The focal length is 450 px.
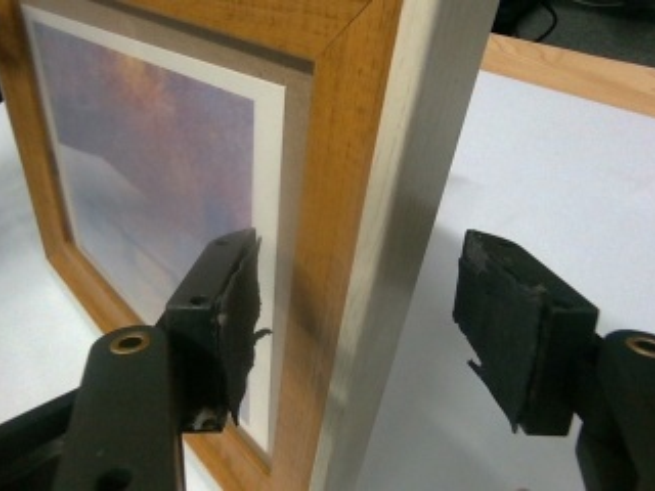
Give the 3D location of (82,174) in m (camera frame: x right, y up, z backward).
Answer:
(-0.118, 0.034, -0.210)

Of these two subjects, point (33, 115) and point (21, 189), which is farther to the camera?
point (21, 189)

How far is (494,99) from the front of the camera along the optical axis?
335mm

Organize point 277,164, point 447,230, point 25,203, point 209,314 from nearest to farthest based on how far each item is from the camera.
point 209,314 → point 277,164 → point 447,230 → point 25,203

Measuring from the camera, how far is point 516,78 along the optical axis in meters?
0.377

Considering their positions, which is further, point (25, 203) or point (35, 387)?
point (25, 203)

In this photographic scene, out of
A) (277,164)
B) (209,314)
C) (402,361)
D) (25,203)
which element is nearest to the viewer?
(209,314)

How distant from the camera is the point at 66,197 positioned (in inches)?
9.25

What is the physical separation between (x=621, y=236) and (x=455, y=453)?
0.148m

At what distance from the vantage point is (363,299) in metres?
0.082

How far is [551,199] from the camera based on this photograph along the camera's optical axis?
264mm

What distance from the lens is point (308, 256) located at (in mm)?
89

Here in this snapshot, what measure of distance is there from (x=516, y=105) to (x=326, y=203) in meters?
0.295

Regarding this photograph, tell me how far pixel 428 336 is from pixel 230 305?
0.546 ft

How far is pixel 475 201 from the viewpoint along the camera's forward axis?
0.893ft

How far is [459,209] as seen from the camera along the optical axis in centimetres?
27.0

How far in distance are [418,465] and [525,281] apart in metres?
0.136

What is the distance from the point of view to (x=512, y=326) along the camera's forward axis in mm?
78

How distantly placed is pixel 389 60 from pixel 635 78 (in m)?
0.382

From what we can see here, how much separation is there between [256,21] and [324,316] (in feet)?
0.192

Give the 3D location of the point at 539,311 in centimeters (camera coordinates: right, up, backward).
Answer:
(3.4, -1.1, -7.2)

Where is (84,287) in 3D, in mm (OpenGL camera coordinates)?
(-137, -24, -247)
